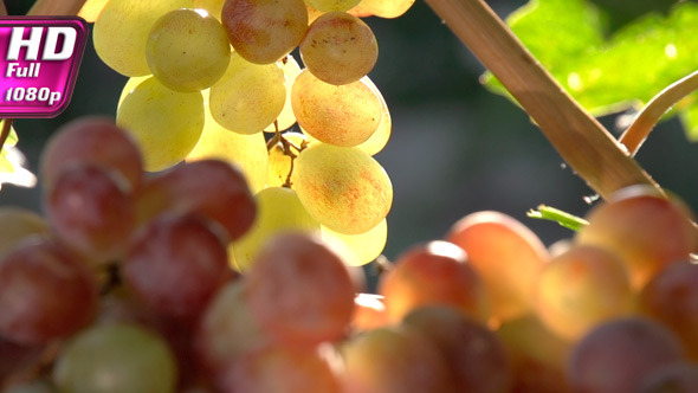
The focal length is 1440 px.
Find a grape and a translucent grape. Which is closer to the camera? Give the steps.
Grape: at (201, 195), depth ≈ 28.2 cm
Translucent grape: at (301, 291), depth ≈ 25.2 cm
Depths: 25.2 < 28.2
Closer: translucent grape
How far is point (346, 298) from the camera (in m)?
0.257
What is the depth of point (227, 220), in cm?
28.5
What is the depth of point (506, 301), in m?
0.289
